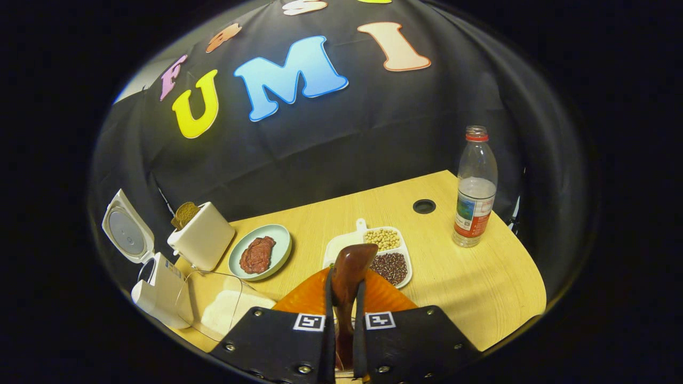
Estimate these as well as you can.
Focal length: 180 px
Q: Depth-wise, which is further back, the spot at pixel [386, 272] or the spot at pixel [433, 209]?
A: the spot at pixel [433, 209]
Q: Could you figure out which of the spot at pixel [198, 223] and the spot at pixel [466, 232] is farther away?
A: the spot at pixel [198, 223]
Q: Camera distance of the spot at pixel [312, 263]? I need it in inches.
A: 12.6 inches
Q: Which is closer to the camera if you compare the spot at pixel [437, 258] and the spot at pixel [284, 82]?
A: the spot at pixel [437, 258]
